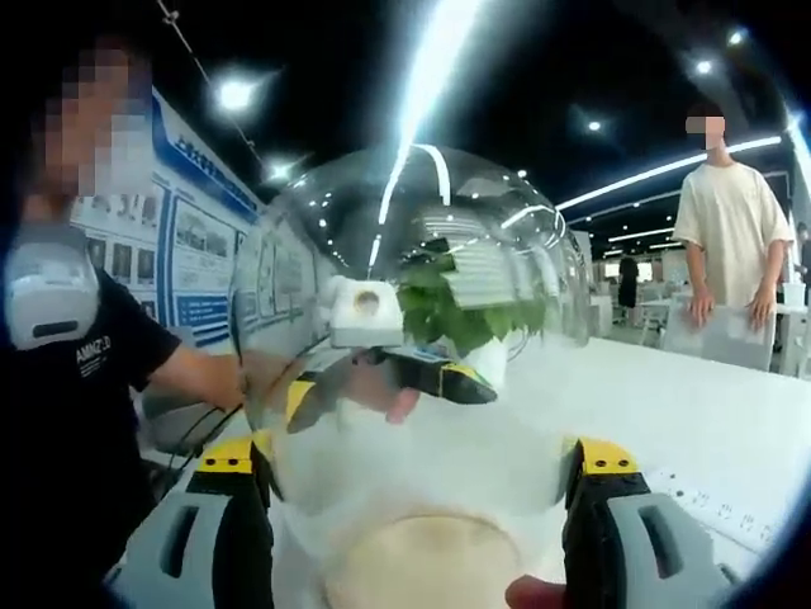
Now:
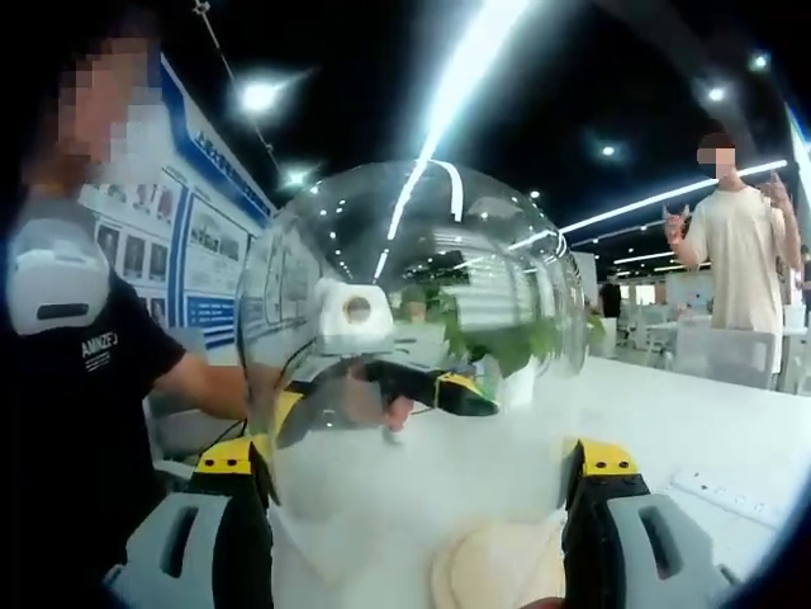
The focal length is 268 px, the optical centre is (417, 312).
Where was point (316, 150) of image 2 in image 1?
[297, 142]
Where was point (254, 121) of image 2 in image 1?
[233, 119]
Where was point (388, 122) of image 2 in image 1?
[367, 109]
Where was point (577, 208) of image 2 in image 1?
[566, 186]
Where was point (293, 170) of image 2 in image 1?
[276, 164]
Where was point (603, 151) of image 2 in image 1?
[589, 127]
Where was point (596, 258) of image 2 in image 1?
[590, 236]
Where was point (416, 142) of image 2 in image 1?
[398, 128]
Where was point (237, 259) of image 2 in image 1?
[225, 255]
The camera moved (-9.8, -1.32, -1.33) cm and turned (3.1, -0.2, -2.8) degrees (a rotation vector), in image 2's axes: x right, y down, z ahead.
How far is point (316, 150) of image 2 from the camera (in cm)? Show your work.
Match in image 1: (297, 142)
Lens distortion: too large to triangulate
Estimated depth ≈ 250.0 cm
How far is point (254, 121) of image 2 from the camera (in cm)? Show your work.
Match in image 1: (233, 119)
Lens distortion: too large to triangulate
Estimated depth ≈ 179.5 cm
